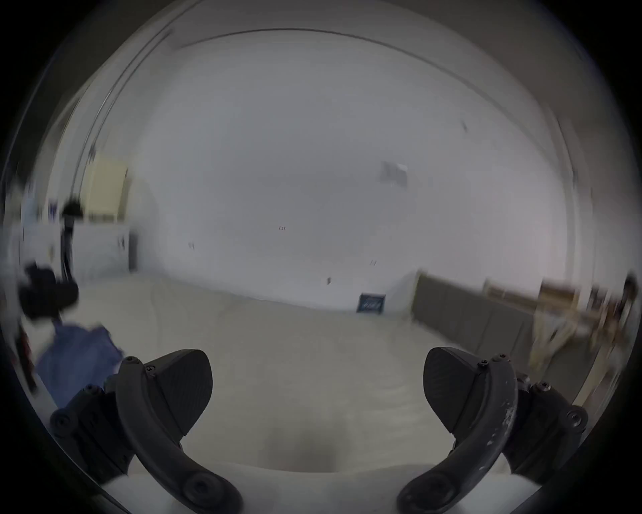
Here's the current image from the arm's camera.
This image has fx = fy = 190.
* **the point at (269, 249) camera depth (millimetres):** 1149
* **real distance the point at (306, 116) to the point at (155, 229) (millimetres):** 1373
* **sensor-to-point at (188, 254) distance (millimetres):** 1103
